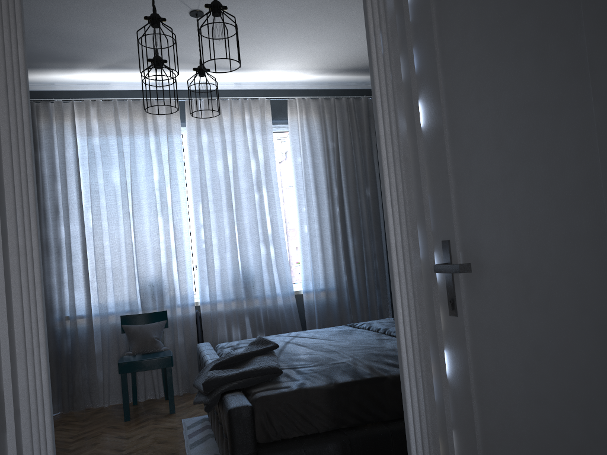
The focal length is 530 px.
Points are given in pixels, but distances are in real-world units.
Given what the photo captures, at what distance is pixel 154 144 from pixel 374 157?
7.31 feet

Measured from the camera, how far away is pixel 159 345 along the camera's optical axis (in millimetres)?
4521

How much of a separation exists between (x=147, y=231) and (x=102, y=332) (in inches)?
38.5

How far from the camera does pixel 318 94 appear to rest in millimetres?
5641

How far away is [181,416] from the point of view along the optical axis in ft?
13.7

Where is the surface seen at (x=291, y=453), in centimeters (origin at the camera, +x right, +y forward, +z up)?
(-5, 226, -94)

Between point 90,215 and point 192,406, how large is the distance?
1928 millimetres

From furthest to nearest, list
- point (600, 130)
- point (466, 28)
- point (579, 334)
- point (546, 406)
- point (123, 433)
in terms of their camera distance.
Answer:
point (123, 433), point (466, 28), point (546, 406), point (579, 334), point (600, 130)

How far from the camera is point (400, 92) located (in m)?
1.58

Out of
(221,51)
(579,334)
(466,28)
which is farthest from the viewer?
(221,51)

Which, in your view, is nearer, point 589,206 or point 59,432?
point 589,206

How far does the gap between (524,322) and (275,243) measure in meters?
4.02

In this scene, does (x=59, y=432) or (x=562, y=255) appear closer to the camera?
(x=562, y=255)

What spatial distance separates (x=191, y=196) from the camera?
502cm

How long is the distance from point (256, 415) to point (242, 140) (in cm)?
333

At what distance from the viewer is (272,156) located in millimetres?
5248

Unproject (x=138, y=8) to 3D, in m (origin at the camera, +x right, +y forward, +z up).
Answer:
(-1.15, 3.67, 1.59)

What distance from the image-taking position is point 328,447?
2.31 metres

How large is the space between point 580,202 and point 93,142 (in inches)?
180

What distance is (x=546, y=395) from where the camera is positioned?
3.69 ft

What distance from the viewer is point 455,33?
4.41ft

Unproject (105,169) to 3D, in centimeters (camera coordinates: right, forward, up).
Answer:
(-180, 478, 61)

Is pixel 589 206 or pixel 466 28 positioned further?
pixel 466 28
